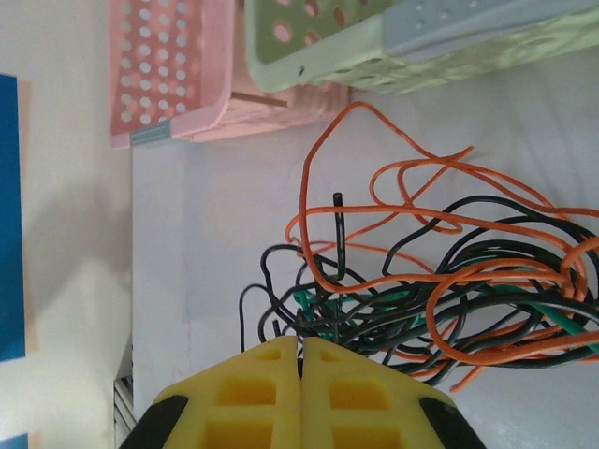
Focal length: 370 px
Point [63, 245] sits 22.4 in from the camera.
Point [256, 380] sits 2.8 in from the camera.
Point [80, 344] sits 23.6 in from the camera.
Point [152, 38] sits 12.4 in from the camera.
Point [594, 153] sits 4.9 in from the camera.
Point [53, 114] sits 21.4 in from the camera.
